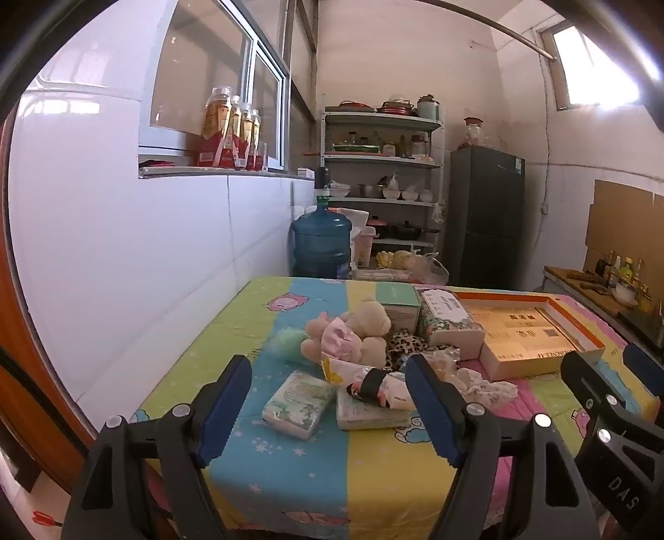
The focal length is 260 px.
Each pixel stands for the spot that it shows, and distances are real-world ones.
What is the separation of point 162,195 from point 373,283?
0.473 meters

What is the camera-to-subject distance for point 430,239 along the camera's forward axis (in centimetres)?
203.1

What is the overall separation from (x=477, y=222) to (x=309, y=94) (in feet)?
6.226

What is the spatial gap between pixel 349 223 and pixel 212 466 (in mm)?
1050

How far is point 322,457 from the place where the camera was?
7.92 inches

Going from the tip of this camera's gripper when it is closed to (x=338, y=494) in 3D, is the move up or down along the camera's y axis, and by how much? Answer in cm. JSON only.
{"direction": "down", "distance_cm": 13.9}

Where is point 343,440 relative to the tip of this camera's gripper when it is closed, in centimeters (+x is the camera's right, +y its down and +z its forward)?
(1.4, 11.3, 9.0)

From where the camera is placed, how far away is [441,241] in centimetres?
223.0

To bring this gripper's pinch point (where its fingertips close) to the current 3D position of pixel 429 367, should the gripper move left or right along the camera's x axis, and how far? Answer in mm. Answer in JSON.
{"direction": "right", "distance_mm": 43}

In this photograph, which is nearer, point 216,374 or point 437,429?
point 437,429

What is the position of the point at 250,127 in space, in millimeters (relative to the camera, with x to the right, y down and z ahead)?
(-196, -400, 513)

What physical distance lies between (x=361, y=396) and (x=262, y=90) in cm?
115.4

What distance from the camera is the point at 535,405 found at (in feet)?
0.724

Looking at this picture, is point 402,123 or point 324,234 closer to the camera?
point 324,234

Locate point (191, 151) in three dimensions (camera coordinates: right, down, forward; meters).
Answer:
(-0.289, -0.289, 0.418)

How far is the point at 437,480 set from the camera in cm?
16.7

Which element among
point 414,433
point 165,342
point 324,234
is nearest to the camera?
point 414,433

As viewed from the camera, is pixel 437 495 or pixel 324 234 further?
pixel 324 234

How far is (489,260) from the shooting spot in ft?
6.053

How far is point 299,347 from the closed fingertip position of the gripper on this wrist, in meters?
0.188

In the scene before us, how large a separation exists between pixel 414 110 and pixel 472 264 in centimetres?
141.8

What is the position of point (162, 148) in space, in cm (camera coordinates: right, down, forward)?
(-29.8, -25.4, 33.0)

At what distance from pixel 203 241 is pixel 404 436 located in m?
0.419

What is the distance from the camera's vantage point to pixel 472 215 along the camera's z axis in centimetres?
173.2

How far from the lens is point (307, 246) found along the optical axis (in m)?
1.099

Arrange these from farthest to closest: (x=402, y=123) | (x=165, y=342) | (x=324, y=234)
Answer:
(x=402, y=123)
(x=324, y=234)
(x=165, y=342)

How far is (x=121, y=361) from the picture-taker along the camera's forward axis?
209 millimetres
